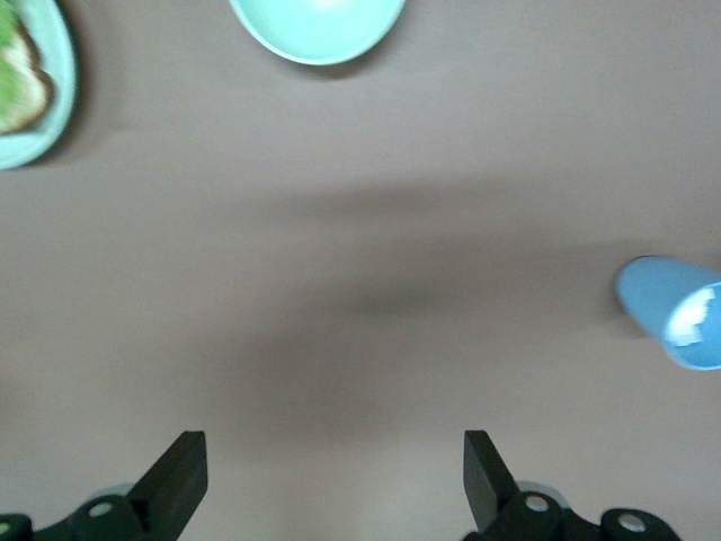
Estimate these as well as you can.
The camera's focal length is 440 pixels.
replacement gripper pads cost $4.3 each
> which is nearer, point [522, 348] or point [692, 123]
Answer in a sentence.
Depth-wise, of point [522, 348] and point [692, 123], the nearer is point [692, 123].
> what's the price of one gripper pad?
$4.3
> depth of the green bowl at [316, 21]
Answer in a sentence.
Seen from the camera, the green bowl at [316, 21] lies at a depth of 35.6 cm.
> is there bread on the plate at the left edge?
Yes, there's a slice of bread on it.
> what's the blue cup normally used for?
holding drinks
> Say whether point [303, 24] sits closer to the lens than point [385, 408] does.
yep
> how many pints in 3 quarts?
6 pints
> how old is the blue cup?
Can't tell the cup's age from a photo.
